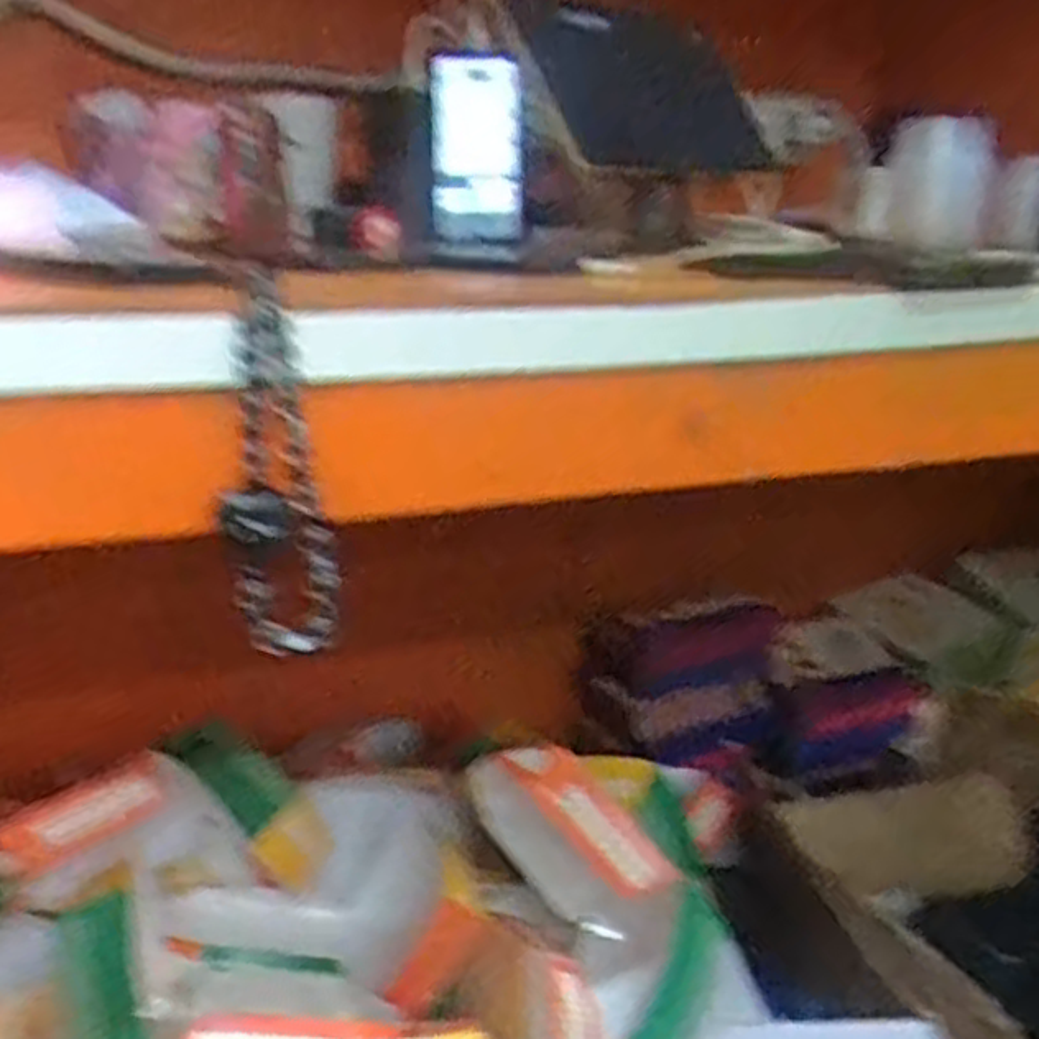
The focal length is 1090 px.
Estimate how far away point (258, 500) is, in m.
0.35
